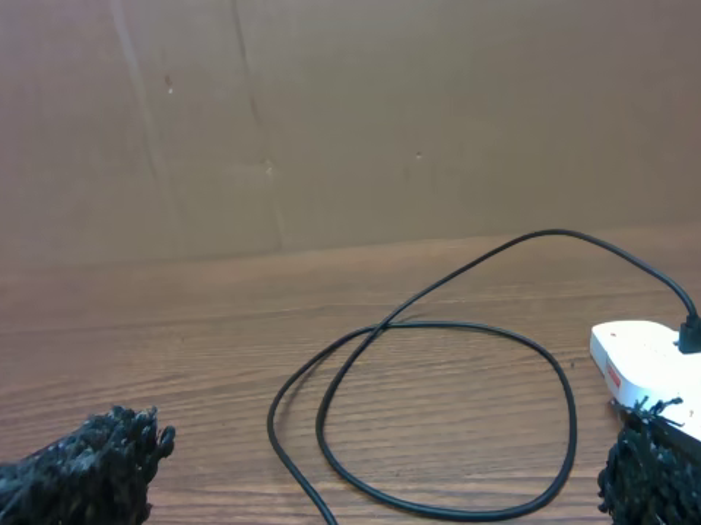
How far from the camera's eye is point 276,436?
351 millimetres

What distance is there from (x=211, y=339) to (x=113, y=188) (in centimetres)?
29.7

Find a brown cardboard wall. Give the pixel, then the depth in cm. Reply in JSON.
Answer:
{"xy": [365, 117], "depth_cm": 57.9}

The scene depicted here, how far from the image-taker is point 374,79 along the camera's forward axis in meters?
0.560

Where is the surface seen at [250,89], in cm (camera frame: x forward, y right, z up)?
(58.0, -11.9, 20.8)

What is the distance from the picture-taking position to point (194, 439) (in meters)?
0.362

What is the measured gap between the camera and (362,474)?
308mm

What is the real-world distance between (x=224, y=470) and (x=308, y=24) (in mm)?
466

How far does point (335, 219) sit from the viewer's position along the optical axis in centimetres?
64.0

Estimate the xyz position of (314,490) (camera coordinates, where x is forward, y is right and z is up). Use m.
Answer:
(0.291, -0.021, -0.139)

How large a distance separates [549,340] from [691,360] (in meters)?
0.135

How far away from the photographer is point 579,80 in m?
0.531

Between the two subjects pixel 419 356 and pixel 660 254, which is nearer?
pixel 419 356

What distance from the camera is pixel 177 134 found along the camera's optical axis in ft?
2.010

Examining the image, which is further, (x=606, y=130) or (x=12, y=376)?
(x=606, y=130)

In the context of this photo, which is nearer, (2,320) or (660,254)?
(660,254)

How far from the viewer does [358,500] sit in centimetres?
29.2

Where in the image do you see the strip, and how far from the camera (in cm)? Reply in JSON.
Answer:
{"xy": [657, 363], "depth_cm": 27.8}

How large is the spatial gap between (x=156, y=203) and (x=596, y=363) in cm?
56.4
